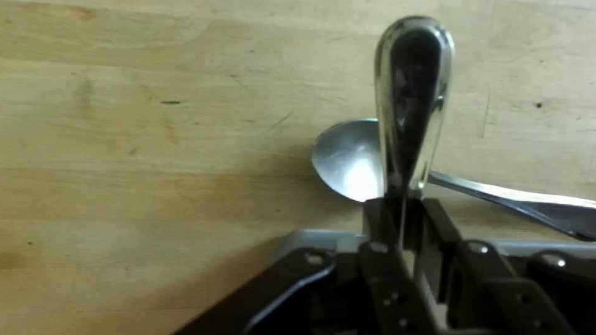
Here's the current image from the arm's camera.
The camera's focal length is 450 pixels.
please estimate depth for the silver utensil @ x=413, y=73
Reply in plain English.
The estimated depth of the silver utensil @ x=413, y=73 from the camera is 6.2 inches.
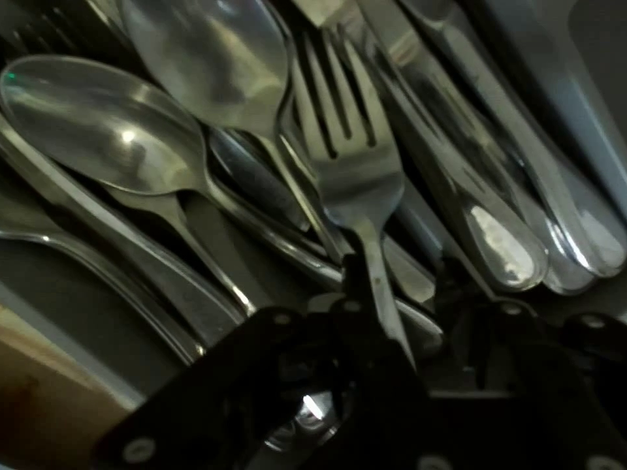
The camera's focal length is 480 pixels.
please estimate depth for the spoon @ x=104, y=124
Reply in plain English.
The estimated depth of the spoon @ x=104, y=124 from the camera is 5.8 inches.
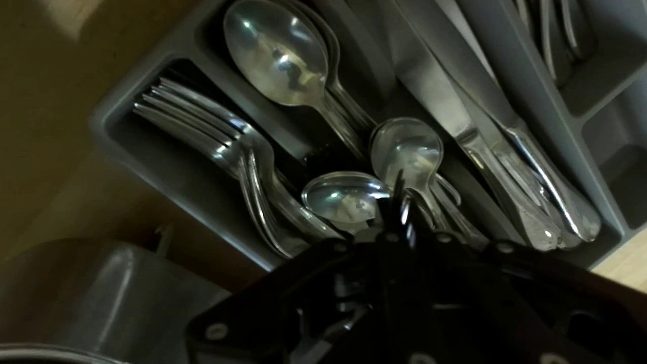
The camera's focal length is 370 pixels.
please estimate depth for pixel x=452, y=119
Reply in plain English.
The estimated depth of pixel x=452, y=119 from the camera is 8.7 inches.
